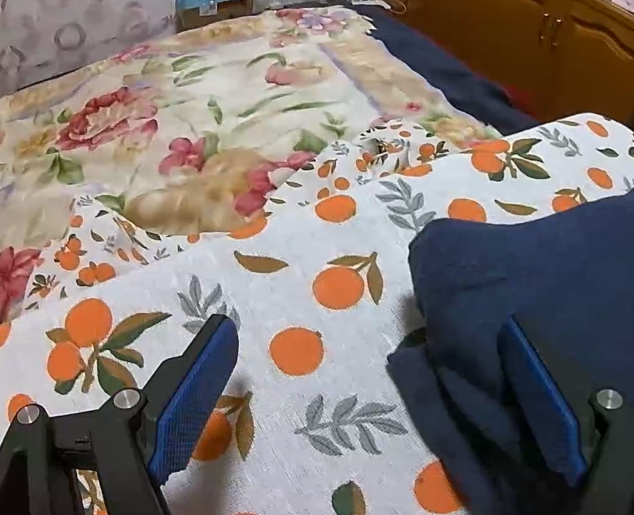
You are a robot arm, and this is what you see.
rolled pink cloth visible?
no
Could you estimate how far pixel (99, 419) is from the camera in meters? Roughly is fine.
roughly 0.07 m
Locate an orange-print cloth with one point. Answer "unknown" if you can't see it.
(315, 240)
